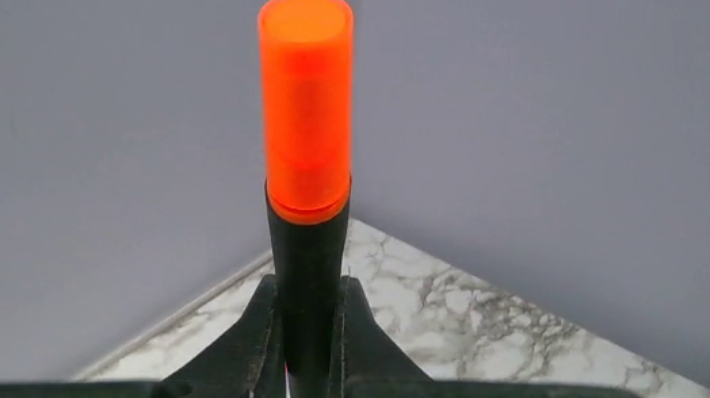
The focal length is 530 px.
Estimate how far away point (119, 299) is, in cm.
66.5
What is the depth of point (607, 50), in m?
0.64
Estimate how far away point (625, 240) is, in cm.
72.9
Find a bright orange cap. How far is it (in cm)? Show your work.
Location: (304, 29)
Edges: (264, 108), (348, 108)
Apparent size = 348 - 264 = 84 px
Actual size ≈ 1.4 cm
Distance = focal length × actual size / apparent size = 530 × 1.4 / 84 = 8.8 cm
